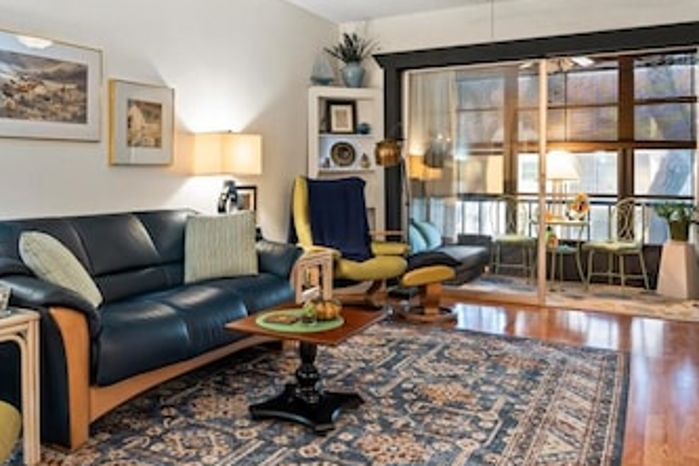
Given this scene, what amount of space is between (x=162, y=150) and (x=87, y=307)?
179cm

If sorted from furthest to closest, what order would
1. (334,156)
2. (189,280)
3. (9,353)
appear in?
(334,156) → (189,280) → (9,353)

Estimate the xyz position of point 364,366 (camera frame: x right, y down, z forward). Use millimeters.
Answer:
(78, 754, 3652)

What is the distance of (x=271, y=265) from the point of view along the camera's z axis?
396cm

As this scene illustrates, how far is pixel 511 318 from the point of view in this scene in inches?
198

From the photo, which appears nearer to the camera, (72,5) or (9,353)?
(9,353)

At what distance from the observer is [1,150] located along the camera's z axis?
10.1 feet

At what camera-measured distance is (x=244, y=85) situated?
481 centimetres

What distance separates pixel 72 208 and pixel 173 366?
4.01ft

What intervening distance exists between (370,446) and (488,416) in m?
0.65

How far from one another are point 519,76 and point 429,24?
979 millimetres

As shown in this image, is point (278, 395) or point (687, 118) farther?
point (687, 118)

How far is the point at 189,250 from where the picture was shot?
3.82 meters

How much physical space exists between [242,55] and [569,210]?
399 cm

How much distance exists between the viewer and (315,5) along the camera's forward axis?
5.42 meters

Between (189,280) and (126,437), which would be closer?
(126,437)

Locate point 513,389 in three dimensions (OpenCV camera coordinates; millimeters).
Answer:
(849, 799, 3334)

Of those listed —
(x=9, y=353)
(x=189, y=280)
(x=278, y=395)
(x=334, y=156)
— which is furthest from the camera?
(x=334, y=156)

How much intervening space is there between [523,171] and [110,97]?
3866 millimetres

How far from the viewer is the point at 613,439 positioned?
2756 millimetres

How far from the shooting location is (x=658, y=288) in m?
6.13

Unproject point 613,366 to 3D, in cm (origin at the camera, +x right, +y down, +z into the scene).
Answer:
(155, 76, 377)

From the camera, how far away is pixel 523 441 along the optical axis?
8.90 feet
